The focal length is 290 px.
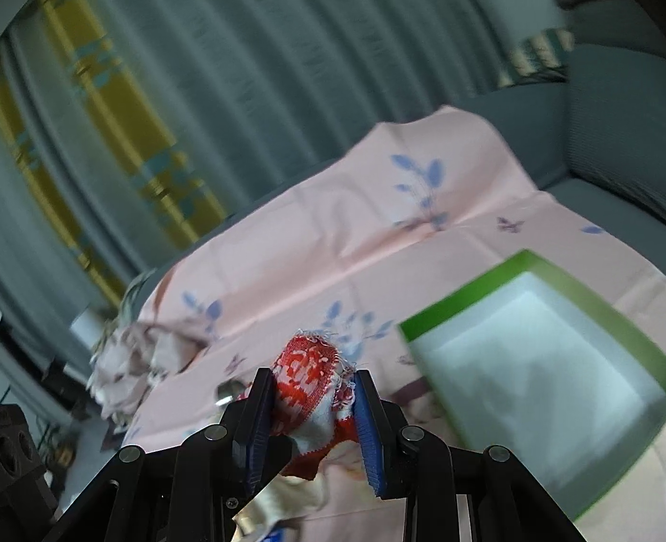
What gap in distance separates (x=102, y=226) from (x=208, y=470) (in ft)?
4.04

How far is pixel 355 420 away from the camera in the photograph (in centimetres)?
9.7

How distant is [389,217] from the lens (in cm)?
58.1

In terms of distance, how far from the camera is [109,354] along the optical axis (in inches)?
22.35

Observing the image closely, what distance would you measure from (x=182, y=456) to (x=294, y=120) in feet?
3.37

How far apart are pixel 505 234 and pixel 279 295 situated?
48.3cm

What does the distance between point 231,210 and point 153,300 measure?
49.2 centimetres

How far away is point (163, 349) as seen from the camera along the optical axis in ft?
1.99

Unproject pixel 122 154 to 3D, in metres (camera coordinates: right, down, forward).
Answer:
(-0.773, -0.467, 0.835)

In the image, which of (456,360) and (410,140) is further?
(410,140)

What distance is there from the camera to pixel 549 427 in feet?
0.64

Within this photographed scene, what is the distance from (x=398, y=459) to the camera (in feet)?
0.22

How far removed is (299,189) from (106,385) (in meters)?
0.68

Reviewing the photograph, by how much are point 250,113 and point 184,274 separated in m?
0.60

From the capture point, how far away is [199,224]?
1012mm

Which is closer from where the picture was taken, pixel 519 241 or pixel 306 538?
pixel 306 538

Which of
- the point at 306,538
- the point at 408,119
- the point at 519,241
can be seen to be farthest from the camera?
the point at 408,119

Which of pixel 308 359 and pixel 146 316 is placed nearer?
pixel 308 359

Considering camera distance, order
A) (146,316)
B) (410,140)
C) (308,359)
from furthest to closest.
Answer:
(146,316), (410,140), (308,359)

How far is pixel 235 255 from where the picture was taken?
63.9cm

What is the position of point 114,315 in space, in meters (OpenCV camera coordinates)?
(-1.030, 0.185, 1.102)

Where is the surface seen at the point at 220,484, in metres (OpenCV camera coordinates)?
(-0.028, 0.053, 0.056)

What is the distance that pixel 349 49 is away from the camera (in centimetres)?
82.2
